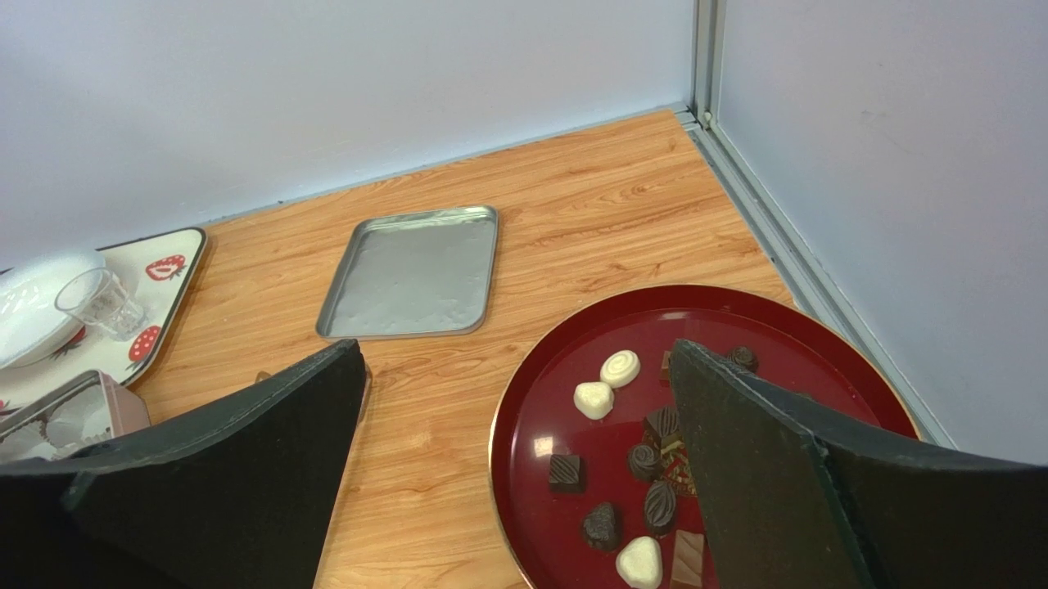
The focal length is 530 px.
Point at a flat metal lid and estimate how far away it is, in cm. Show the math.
Location: (411, 273)
Edges: (332, 278), (493, 268)
Size in pixels = sqrt((493 - 332)^2 + (278 - 268)^2) = 161 px
Real size: about 19.2 cm
Depth = focal length * real size / size in pixels = 530 * 19.2 / 161 = 63.2 cm
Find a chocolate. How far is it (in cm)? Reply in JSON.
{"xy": [566, 474], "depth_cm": 39.6}
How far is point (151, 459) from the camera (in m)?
0.069
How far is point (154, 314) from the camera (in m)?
0.632
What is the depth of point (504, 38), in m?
0.642
